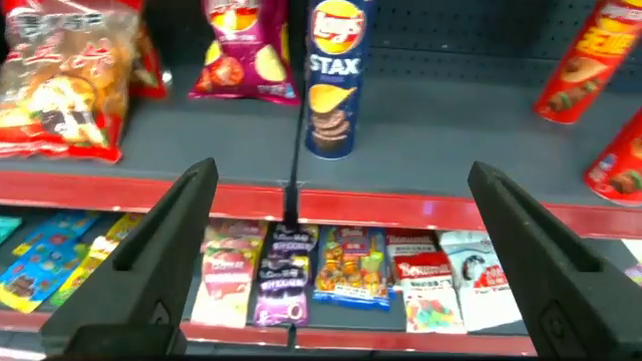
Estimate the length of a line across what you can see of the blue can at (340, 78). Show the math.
Actual span ≈ 5.7 cm
Edge pixels: (307, 77), (360, 80)
Span in the image = sqrt((360 - 307)^2 + (80 - 77)^2) = 53 px
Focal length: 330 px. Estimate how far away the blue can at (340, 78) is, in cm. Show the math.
Depth = focal length * actual span / span in the image = 330 * 5.7 / 53 = 35.5 cm
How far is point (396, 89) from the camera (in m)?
0.571
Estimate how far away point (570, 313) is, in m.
0.075
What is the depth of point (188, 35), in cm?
55.7
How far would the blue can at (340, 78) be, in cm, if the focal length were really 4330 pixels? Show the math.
Depth = focal length * actual span / span in the image = 4330 * 5.7 / 53 = 465.7 cm
